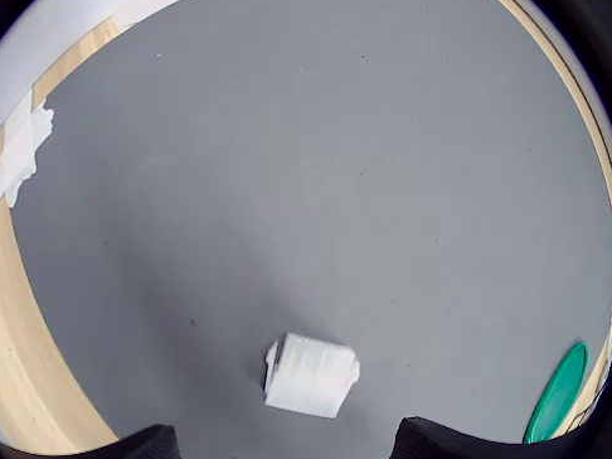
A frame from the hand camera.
The surface at [339, 69] has a depth from the camera of 12.8 centimeters.
The terminal at [311, 373] has a depth from the camera of 10.6 centimeters.
The surface at [212, 259] has a depth from the camera of 11.7 centimeters.
